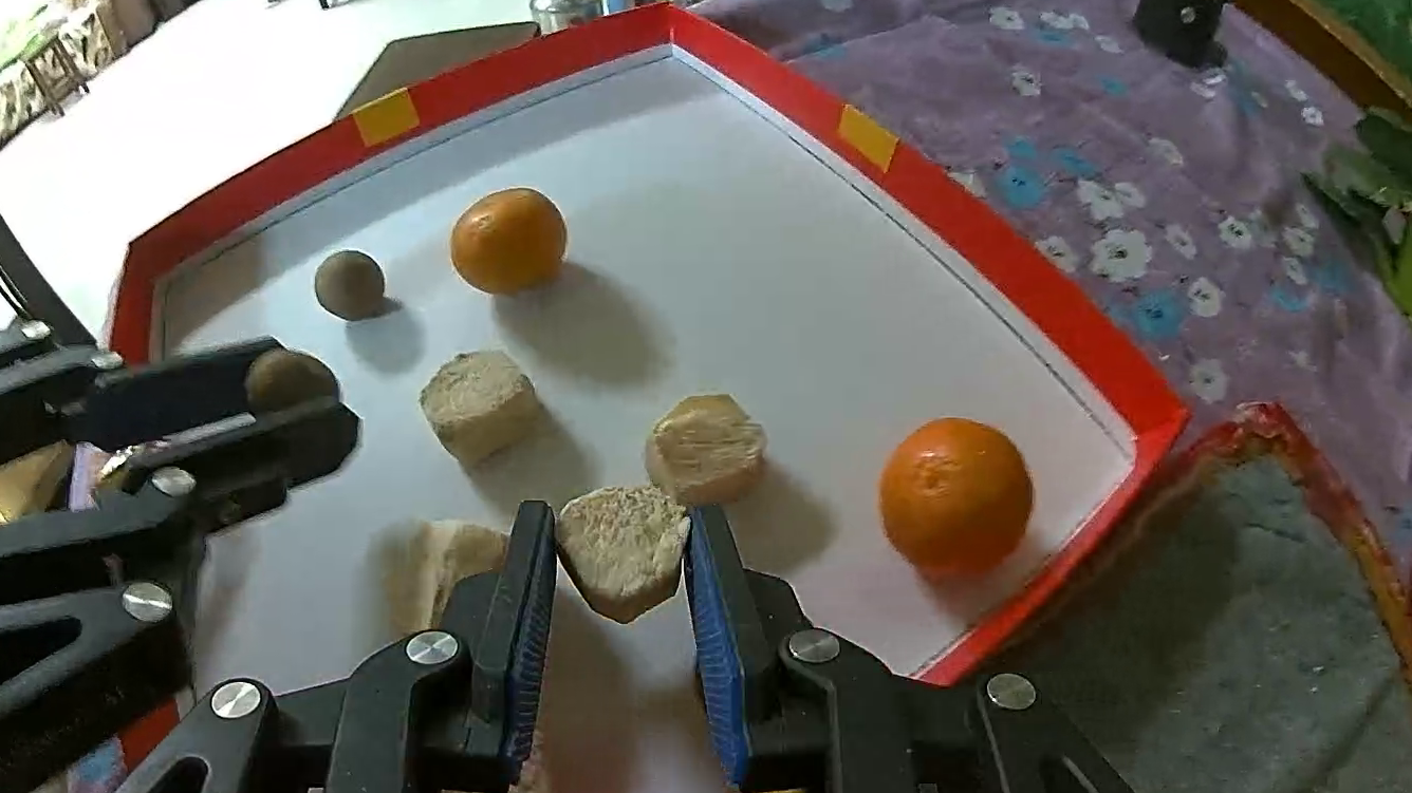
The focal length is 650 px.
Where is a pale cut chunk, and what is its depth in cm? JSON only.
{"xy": [616, 534], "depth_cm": 11.6}
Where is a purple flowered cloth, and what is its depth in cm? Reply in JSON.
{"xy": [1151, 177], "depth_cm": 20.3}
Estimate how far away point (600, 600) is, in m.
0.110
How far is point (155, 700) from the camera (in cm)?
6.5
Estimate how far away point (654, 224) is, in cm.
20.6
